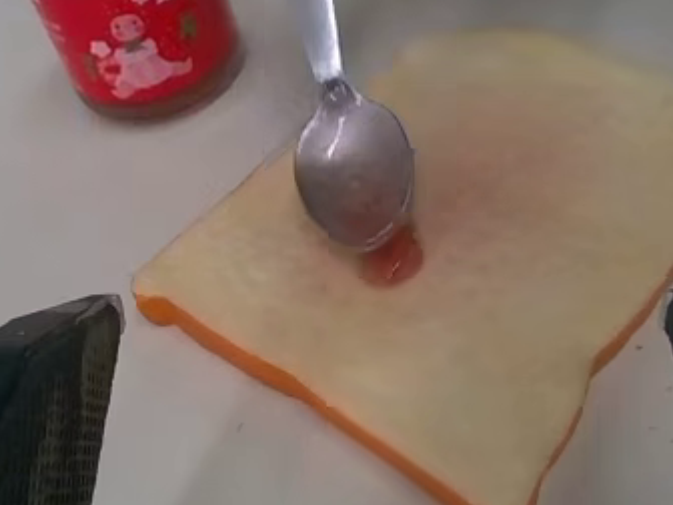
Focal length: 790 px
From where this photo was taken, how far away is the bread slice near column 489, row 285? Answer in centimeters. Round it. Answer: ~19 centimeters
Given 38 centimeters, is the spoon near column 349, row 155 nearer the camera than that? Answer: Yes
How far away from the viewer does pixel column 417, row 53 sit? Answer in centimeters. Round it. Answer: ~25 centimeters
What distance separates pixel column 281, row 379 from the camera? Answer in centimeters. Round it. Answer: ~18 centimeters
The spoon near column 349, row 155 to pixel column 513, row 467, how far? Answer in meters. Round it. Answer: ~0.07 meters
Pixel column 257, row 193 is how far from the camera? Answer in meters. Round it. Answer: ~0.22 meters
